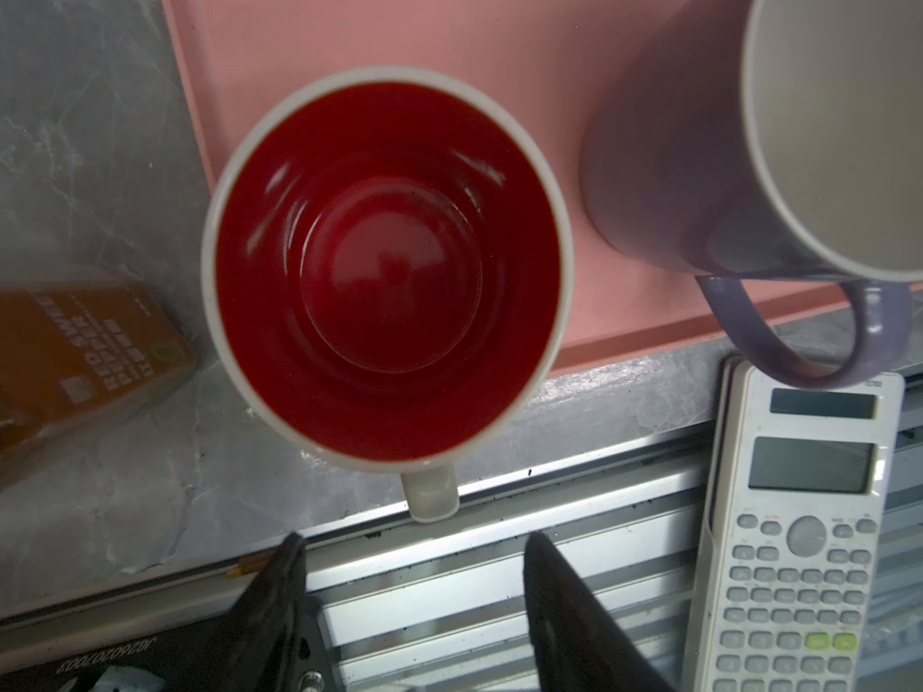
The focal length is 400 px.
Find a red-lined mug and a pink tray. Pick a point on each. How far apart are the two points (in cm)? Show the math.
Red-lined mug: at (389, 238), depth ~ 16.1 cm
Pink tray: at (539, 44), depth ~ 16.2 cm
Offset in the image plane ~ 9.6 cm
Depth offset = 16.2 - 16.1 = 0.1 cm
Distance = sqrt(offset in the image plane**2 + depth offset**2) = sqrt(9.6**2 + 0.1**2) = 9.6 cm
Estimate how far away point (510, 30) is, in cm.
16.1
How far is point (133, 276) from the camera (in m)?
0.167
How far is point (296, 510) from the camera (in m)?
0.184
